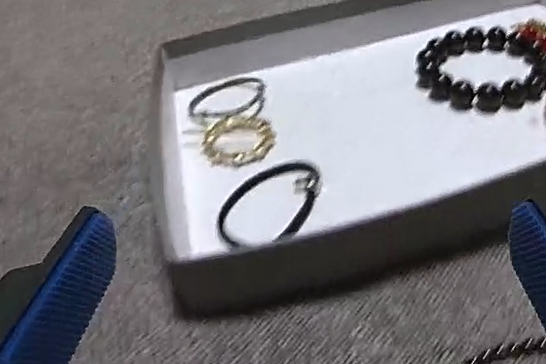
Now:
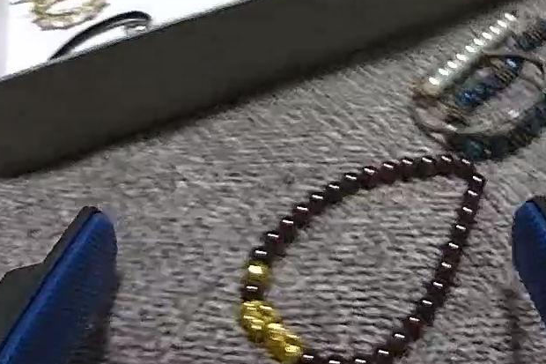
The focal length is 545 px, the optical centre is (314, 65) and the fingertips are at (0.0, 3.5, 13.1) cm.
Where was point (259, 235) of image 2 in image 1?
out of view
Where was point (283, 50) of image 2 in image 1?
[441, 239]
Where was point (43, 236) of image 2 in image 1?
out of view
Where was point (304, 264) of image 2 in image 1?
out of view
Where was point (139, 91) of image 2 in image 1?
[324, 268]
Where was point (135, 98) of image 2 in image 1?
[319, 272]
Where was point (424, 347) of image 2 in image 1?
out of view
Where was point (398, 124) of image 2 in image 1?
[523, 308]
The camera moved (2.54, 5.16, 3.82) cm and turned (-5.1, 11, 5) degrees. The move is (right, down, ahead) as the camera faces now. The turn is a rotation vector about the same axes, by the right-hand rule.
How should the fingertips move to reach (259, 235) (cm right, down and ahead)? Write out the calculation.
Match in image 1: out of view, so can't triangulate
Depth by eye ≈ 13.2 cm
Right of the camera ≈ -1.4 cm
Down from the camera ≈ 4.3 cm
Offset = (right, down, depth) - fingertips = (-1.4, 4.3, 13.2) - (0.0, 3.5, 13.1) = (-1.4, 0.8, 0.1) cm
Would the fingertips close on that exact spot? yes
